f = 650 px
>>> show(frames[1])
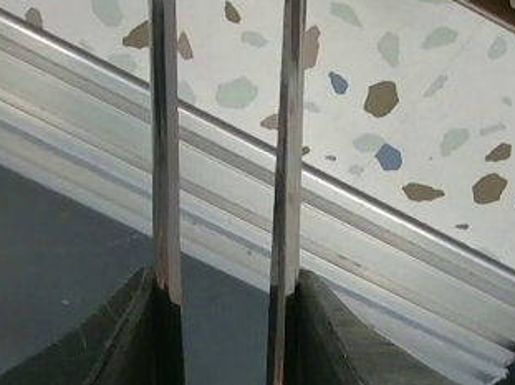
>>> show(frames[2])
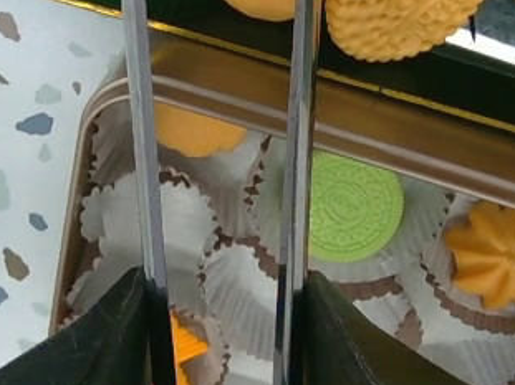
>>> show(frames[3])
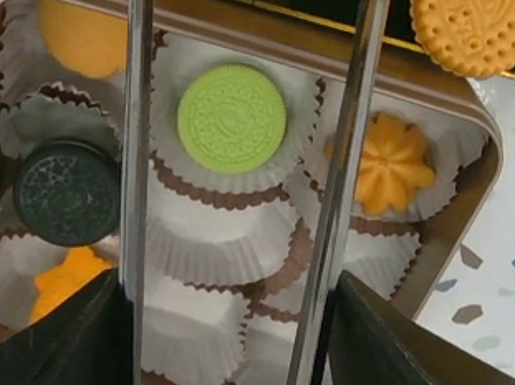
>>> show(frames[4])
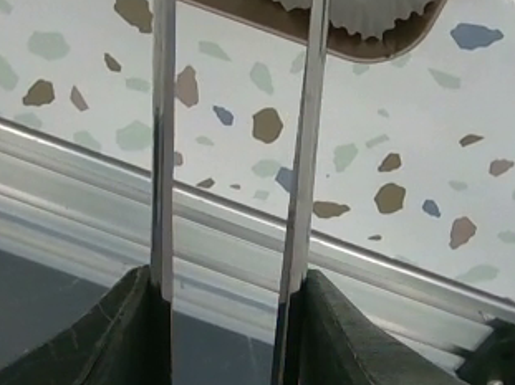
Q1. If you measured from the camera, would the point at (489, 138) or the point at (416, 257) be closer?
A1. the point at (489, 138)

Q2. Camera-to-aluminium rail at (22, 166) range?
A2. 33.9 centimetres

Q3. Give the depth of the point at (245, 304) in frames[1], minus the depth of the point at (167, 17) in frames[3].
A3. 18.4 centimetres

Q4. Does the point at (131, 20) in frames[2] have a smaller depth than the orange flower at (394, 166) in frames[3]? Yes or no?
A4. yes

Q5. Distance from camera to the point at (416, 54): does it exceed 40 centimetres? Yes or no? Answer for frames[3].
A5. no

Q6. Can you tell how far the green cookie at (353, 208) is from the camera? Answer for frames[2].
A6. 24.0 centimetres

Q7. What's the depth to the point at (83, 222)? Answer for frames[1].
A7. 37.3 centimetres

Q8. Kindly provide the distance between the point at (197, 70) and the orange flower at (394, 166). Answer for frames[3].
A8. 8.8 centimetres

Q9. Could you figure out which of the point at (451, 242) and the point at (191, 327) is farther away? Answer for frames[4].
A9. the point at (191, 327)

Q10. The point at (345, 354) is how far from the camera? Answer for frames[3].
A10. 12.3 centimetres

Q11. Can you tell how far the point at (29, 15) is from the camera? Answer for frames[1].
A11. 29.9 centimetres

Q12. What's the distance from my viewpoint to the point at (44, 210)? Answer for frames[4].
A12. 35.5 centimetres

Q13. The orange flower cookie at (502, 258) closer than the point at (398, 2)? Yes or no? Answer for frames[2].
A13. no

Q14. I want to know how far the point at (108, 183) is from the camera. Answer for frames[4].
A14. 33.8 centimetres

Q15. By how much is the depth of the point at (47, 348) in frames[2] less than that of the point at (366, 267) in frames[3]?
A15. 19.7 centimetres

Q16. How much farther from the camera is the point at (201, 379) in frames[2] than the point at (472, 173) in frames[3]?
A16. 4.4 centimetres

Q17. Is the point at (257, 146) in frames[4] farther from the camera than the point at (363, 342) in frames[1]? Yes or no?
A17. yes

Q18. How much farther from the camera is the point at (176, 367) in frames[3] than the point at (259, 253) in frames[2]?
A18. 7.9 centimetres

